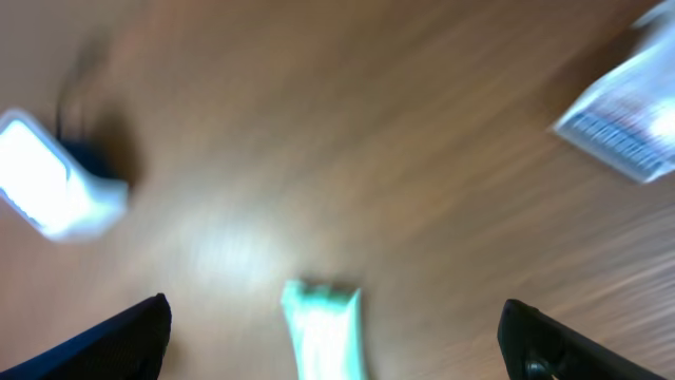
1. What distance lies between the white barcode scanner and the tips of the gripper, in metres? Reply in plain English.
Looks like 0.420 meters.
